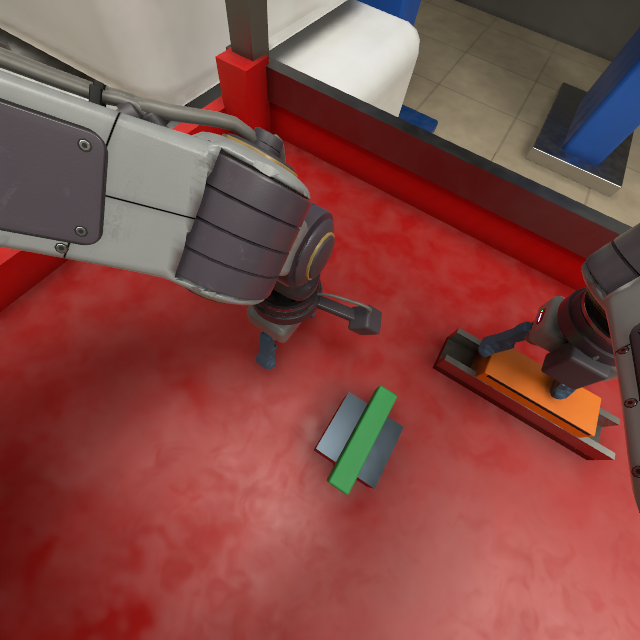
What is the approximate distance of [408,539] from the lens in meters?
0.322

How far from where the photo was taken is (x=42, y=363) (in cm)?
36.1

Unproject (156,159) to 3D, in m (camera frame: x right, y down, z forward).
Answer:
(-0.063, -0.062, 0.119)

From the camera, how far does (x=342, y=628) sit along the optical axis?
0.287m

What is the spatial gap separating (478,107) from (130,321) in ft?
8.838

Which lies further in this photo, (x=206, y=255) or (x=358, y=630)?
(x=358, y=630)

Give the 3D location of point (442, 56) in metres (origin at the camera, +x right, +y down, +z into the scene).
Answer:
(0.968, -2.083, 2.429)

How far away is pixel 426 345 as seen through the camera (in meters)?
0.421

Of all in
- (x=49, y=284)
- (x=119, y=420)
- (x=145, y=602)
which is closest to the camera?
(x=145, y=602)

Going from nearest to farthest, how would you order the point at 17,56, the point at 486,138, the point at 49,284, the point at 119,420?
the point at 17,56 → the point at 119,420 → the point at 49,284 → the point at 486,138

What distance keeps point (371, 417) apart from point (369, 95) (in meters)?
0.974

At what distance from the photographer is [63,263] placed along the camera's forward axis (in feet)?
1.374

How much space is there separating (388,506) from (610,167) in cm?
257.2

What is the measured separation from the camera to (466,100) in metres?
2.192

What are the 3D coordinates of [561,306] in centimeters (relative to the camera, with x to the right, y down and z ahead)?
(21.0, -1.2, 26.8)

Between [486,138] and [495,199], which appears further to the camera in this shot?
[486,138]

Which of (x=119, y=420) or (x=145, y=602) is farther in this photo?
(x=119, y=420)

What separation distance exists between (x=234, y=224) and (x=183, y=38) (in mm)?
688

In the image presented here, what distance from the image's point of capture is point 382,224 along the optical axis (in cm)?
50.7

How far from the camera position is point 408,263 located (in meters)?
0.478

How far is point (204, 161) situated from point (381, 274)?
367 mm

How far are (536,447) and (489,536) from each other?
122 millimetres

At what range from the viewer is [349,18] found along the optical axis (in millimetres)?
996
